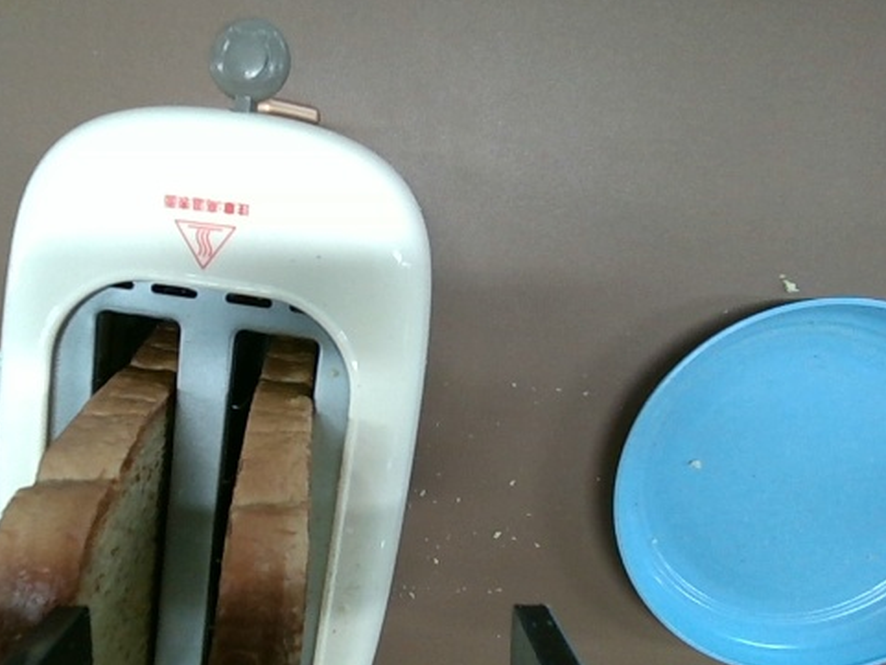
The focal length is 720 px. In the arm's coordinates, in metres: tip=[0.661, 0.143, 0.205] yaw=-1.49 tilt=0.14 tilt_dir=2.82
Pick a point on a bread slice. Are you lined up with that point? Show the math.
Bread slice: pixel (255, 660)
Going straight down, the gripper lands at: (304, 620)
Error right in the image ≈ -0.008 m
Error up in the image ≈ 0.004 m
Image right, in the arm's axes = (cos(yaw), sin(yaw)) = (cos(-1.49), sin(-1.49)) = (0.081, -0.997)
Image up, in the arm's axes = (-sin(yaw), cos(yaw)) = (0.997, 0.081)
Move = error right × image right + error up × image up = -0.008 × (0.081, -0.997) + 0.004 × (0.997, 0.081) = (0.003, 0.008) m
Target = tip + move = (0.661, 0.143) + (0.003, 0.008) = (0.664, 0.151) m
Distance to move = √(0.003² + 0.008²) = 0.009 m
Lined up (within 0.02 m)? 0.009 < 0.02, so yes
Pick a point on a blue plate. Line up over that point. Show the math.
Blue plate: pixel (774, 500)
Going straight down, the gripper lands at: (304, 620)
Error right in the image ≈ 0.219 m
Error up in the image ≈ -0.064 m (measured parallel to the ground, though from here the point appears above the landing spot)
Image right, in the arm's axes = (cos(yaw), sin(yaw)) = (cos(-1.49), sin(-1.49)) = (0.081, -0.997)
Image up, in the arm's axes = (-sin(yaw), cos(yaw)) = (0.997, 0.081)
Move = error right × image right + error up × image up = 0.219 × (0.081, -0.997) + (-0.064) × (0.997, 0.081) = (-0.046, -0.224) m
Target = tip + move = (0.661, 0.143) + (-0.046, -0.224) = (0.615, -0.081) m
Distance to move = √((-0.046)² + (-0.224)²) = 0.229 m
Lined up before moving (within 0.02 m)? 0.229 ≥ 0.02, so no
